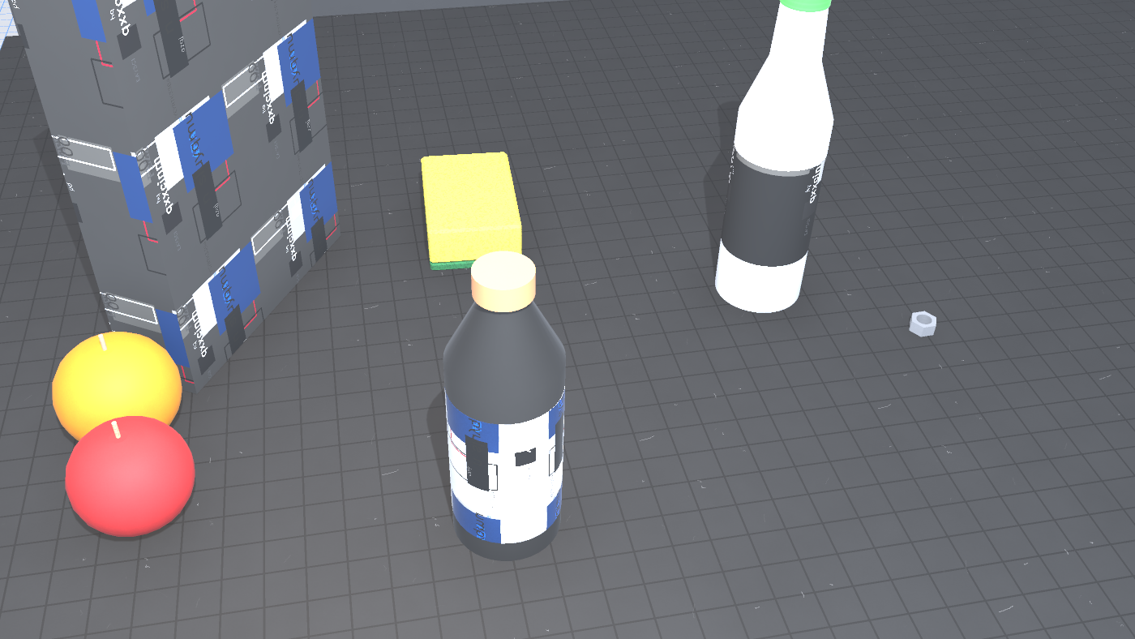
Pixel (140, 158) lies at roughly 596 millimetres from the camera.
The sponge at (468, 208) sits 807 millimetres from the camera.
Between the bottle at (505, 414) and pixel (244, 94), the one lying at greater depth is pixel (244, 94).
